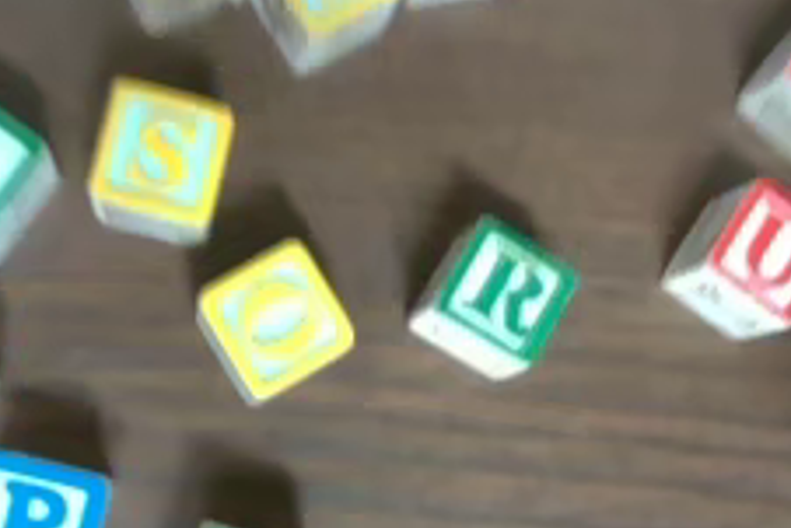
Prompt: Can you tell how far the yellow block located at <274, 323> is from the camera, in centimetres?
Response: Around 27.8 cm

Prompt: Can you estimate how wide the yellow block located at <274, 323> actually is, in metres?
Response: Around 0.033 m

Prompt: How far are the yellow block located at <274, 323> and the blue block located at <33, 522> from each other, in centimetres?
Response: Around 7.3 cm

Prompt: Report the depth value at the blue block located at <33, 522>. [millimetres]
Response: Around 264 mm

